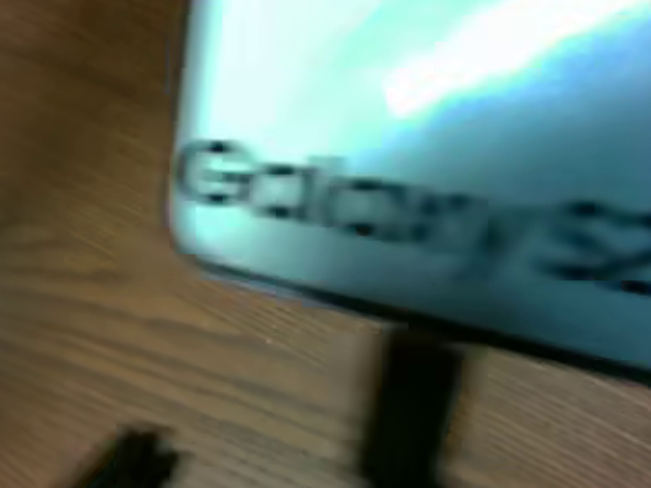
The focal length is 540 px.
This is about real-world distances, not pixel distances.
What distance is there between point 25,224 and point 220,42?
10.52 inches

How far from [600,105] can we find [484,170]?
13 millimetres

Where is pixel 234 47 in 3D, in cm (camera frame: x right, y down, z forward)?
(-1.1, -2.4, 6.6)

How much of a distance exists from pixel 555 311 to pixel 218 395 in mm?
212

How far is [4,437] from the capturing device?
273 millimetres

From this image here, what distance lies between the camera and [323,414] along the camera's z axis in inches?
9.32

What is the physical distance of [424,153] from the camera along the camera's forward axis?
0.063 meters

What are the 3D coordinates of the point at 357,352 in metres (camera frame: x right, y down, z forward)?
(0.014, 0.047, 0.237)

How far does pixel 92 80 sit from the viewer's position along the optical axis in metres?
0.284

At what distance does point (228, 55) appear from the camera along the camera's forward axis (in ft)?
0.219

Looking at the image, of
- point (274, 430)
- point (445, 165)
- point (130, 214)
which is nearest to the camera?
point (445, 165)

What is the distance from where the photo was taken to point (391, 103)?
0.063 meters

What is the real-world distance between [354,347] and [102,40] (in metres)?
0.212

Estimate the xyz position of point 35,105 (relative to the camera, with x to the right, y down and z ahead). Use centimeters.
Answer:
(-16.4, -7.9, 29.2)

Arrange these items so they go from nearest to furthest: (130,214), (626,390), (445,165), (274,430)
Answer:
(445,165)
(626,390)
(274,430)
(130,214)

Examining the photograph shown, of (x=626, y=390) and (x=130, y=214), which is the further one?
(x=130, y=214)

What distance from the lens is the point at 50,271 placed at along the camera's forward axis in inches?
10.93

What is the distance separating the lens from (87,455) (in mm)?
261

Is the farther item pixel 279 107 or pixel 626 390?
pixel 626 390

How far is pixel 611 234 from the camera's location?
0.194 feet

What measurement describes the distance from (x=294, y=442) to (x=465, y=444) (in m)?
0.072
